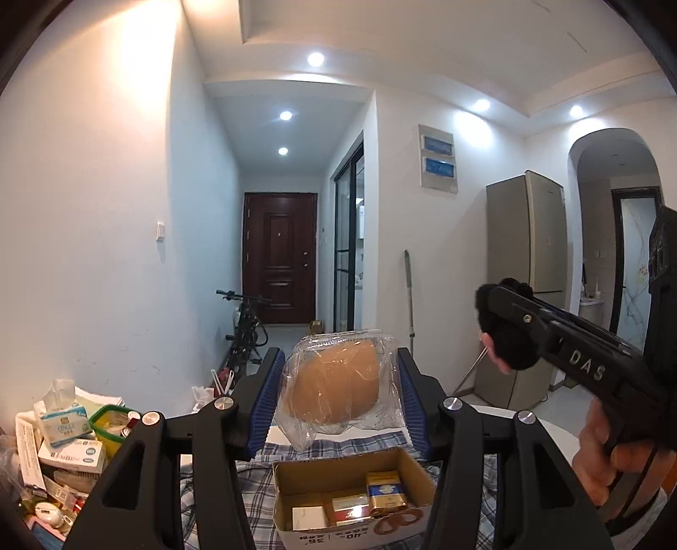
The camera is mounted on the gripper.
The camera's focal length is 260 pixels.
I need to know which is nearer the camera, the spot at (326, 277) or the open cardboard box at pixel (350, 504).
open cardboard box at pixel (350, 504)
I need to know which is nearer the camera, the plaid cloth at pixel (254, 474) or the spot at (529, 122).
plaid cloth at pixel (254, 474)
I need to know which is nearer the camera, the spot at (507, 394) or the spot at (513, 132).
spot at (507, 394)
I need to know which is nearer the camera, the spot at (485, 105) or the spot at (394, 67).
spot at (394, 67)
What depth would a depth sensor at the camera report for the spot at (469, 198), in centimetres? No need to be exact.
172
